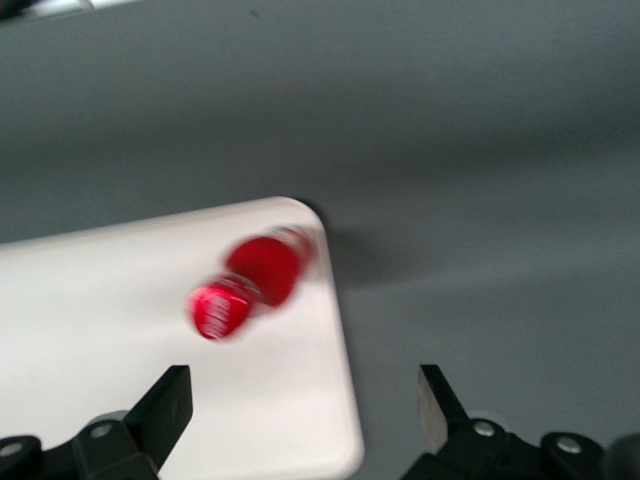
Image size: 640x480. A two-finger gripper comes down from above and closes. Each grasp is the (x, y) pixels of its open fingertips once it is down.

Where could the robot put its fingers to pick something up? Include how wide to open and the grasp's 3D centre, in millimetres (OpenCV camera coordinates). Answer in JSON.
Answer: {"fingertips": [[214, 252], [283, 315]], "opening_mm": 57, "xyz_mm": [-46, 26, 234]}

